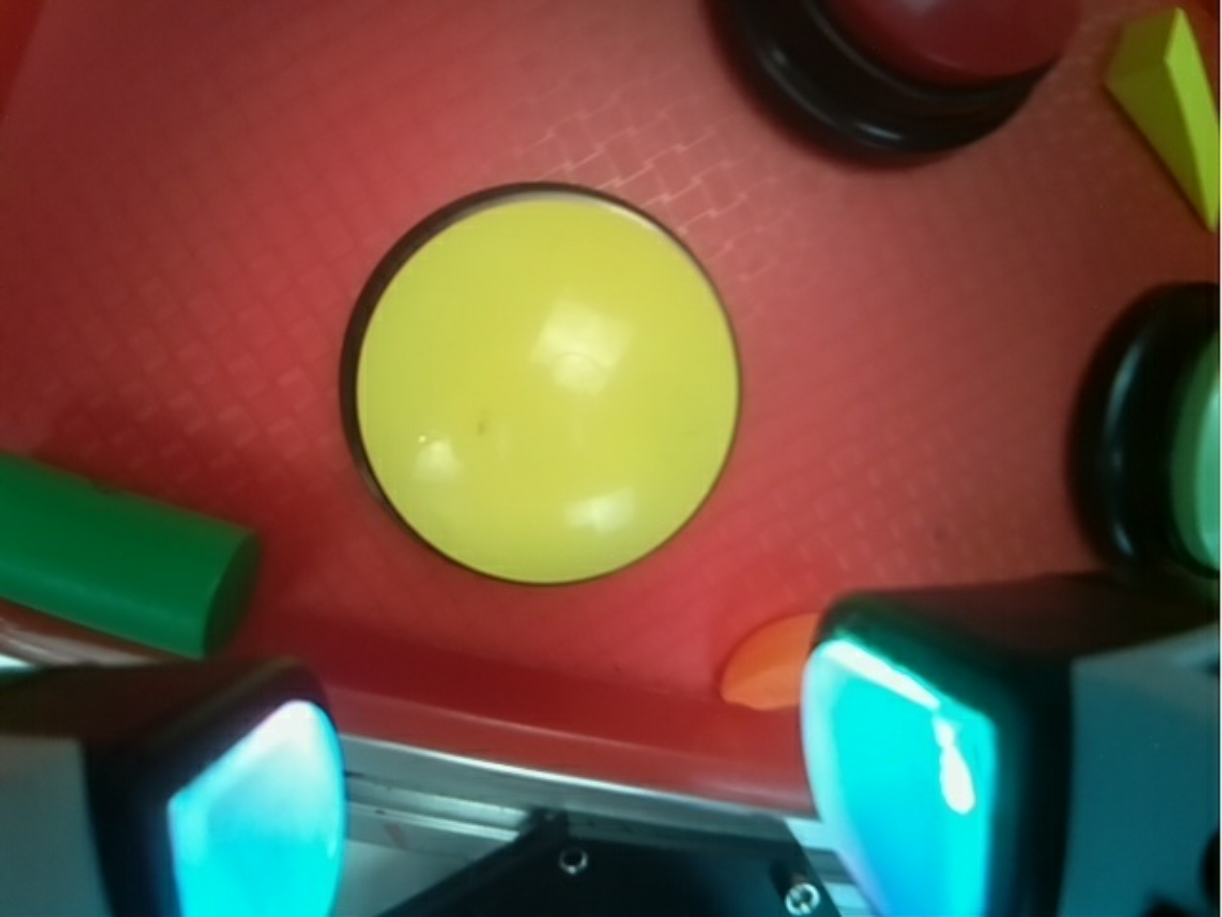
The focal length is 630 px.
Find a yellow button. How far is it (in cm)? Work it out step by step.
Location: (545, 383)
Endpoints: (402, 522), (680, 244)
Span in the image = √((680 - 402)² + (522 - 244)²) = 393 px
Actual span ≈ 7.3 cm
Distance = focal length × actual span / span in the image = 630 × 7.3 / 393 = 11.7 cm
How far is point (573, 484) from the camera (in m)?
0.12
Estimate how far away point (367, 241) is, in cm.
13.8
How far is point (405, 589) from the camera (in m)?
0.15
